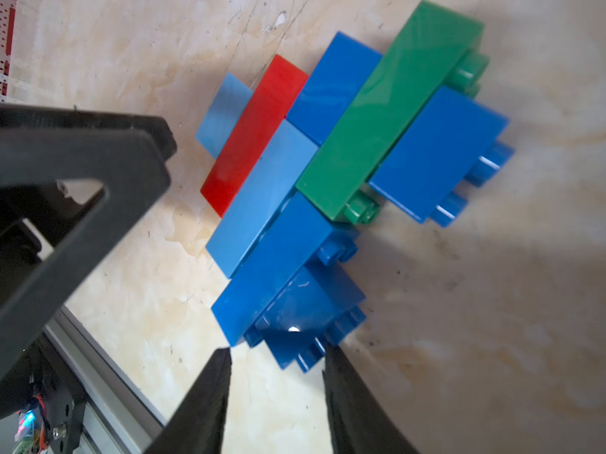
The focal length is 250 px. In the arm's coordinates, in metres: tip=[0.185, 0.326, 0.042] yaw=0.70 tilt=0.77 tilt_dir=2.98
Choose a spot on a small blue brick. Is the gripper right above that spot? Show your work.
Small blue brick: pixel (305, 311)
Spot straight below the gripper: (278, 366)
Offset right in the image ≈ 0.011 m
Offset up in the image ≈ 0.021 m
Image right, in the arm's axes = (cos(yaw), sin(yaw)) = (cos(0.70), sin(0.70)) = (0.765, 0.644)
Image up, in the arm's axes = (-sin(yaw), cos(yaw)) = (-0.644, 0.765)
Move = offset right * image right + offset up * image up = 0.011 * (0.765, 0.644) + 0.021 * (-0.644, 0.765) = (-0.005, 0.023) m
New position = tip + move = (0.185, 0.326) + (-0.005, 0.023) = (0.180, 0.349) m
Distance to move = sqrt((-0.005)^2 + 0.023^2) = 0.024 m
Lined up (within 0.02 m)? 0.024 >= 0.02, so no
